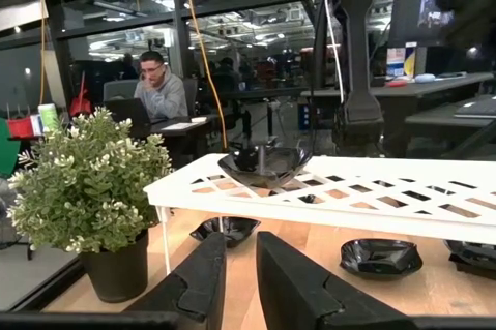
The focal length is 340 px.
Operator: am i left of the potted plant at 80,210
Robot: No.
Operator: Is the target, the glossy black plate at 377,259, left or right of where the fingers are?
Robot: Right, judging by the image.
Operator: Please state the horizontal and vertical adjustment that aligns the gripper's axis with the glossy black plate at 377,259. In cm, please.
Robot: Move 18.3 cm to the right and 15.4 cm down.
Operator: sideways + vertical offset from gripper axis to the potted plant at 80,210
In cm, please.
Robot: In the tool frame, pointing the fingers straight at the potted plant at 80,210 calls for a shift of 13.2 cm to the left and 6.9 cm down.
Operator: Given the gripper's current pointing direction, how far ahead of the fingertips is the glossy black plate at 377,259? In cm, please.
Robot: Still 24.3 cm.
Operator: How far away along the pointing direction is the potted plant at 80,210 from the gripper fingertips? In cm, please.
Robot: About 18.8 cm along the axis.
